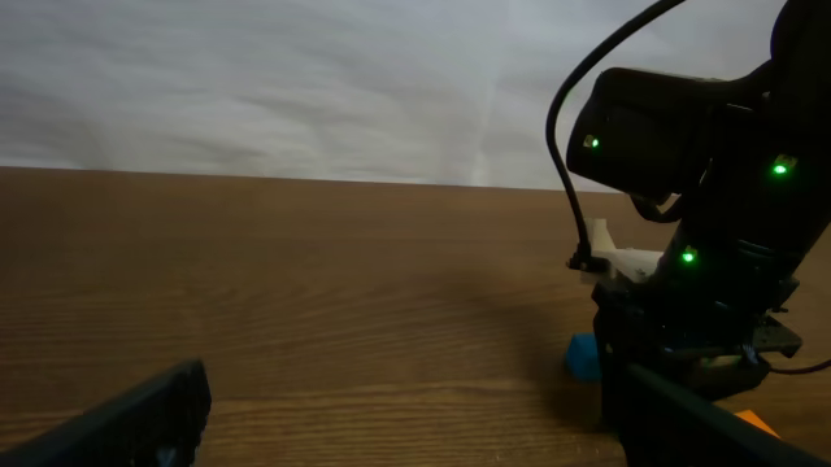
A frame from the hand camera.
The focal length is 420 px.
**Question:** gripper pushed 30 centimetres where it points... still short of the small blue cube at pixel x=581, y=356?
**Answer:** no

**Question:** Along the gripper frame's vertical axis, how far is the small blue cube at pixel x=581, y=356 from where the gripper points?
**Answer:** 16.7 centimetres down

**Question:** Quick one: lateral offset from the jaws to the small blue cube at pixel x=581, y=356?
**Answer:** 13.0 centimetres right

